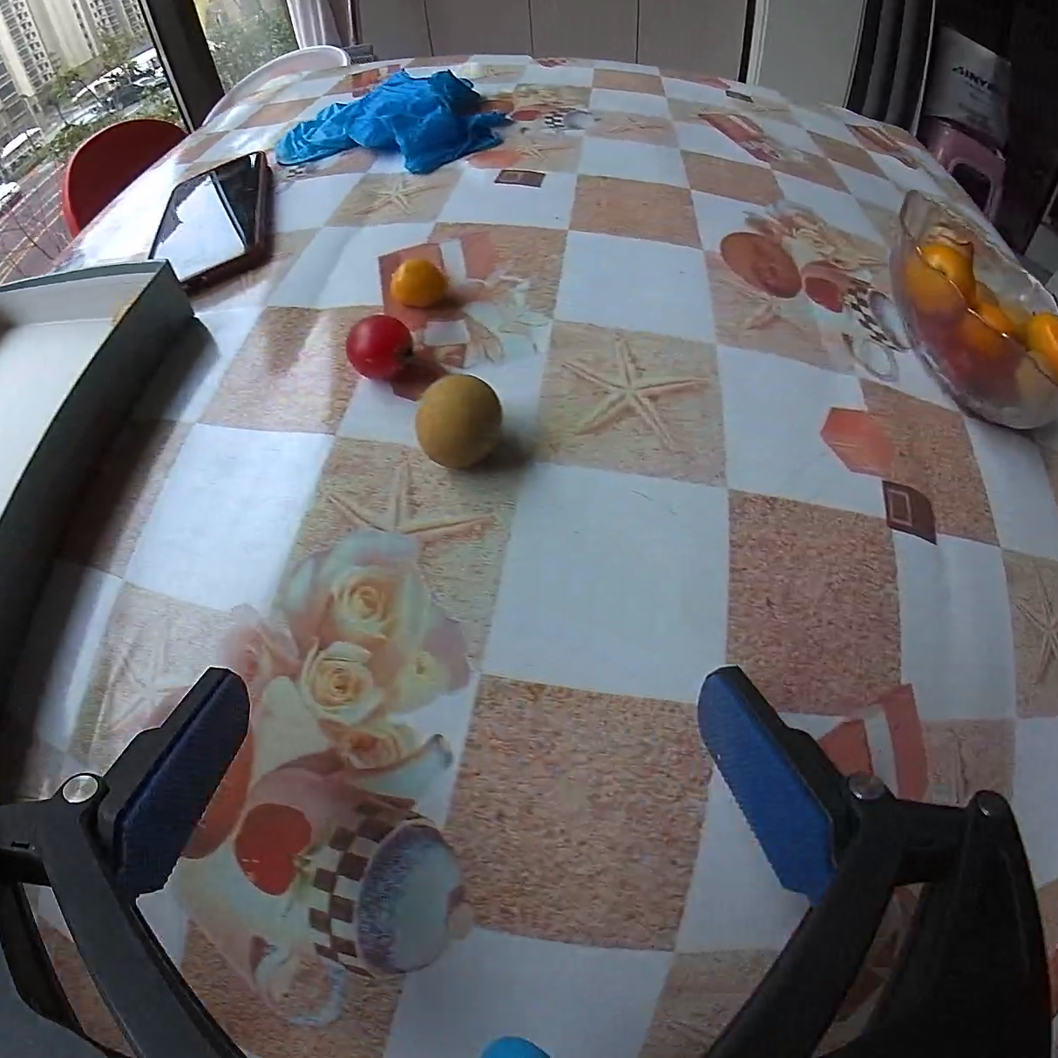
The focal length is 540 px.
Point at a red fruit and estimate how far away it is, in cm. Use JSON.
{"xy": [380, 343], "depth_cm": 16.9}
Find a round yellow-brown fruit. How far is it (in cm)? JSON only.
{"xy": [457, 414], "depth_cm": 14.8}
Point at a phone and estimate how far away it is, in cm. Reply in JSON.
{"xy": [215, 229], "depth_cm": 24.6}
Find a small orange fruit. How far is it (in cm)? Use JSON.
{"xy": [419, 285], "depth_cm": 19.0}
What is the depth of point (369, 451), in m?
0.170
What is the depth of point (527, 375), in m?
0.180
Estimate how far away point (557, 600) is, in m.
0.142
